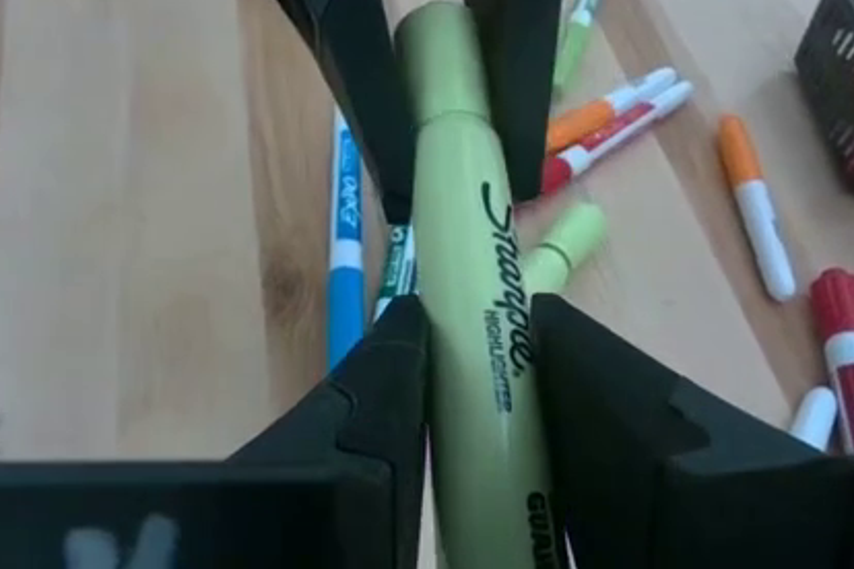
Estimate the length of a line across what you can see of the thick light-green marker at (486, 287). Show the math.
Physical span ~ 1.5 cm
Opposite edges: (422, 296), (522, 282)
Apparent span = sqrt((522 - 422)**2 + (296 - 282)**2) = 101 px
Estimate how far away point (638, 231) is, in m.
0.263
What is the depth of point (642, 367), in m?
0.077
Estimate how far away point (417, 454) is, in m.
0.077
